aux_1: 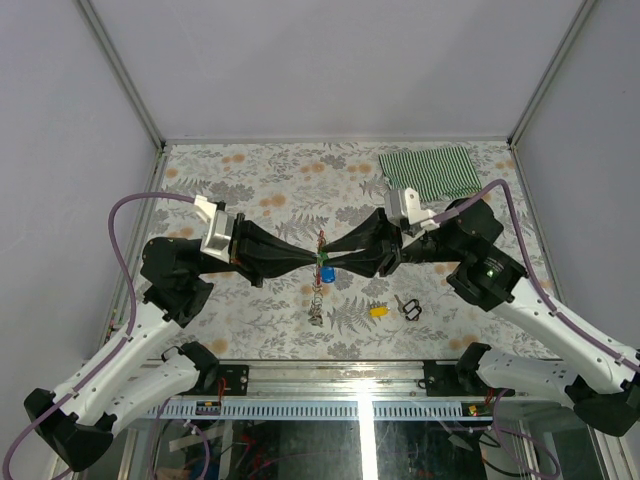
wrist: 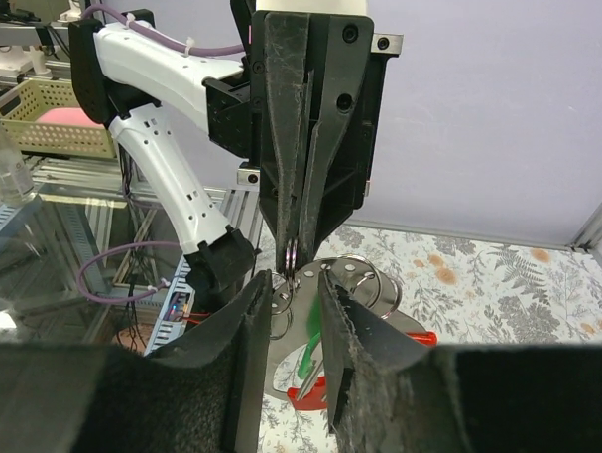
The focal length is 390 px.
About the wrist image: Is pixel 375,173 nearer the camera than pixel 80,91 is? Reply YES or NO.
NO
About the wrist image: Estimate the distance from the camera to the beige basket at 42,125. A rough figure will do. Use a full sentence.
The beige basket at 42,125 is at a depth of 833mm.
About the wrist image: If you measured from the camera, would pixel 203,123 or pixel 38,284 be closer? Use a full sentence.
In the comparison between pixel 203,123 and pixel 38,284, the closer to the camera is pixel 203,123.
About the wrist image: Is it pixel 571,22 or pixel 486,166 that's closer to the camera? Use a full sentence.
Looking at pixel 571,22 and pixel 486,166, what sits nearer the lens is pixel 571,22.
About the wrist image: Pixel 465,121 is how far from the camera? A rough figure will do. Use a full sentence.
The z-distance from the camera to pixel 465,121 is 717mm.
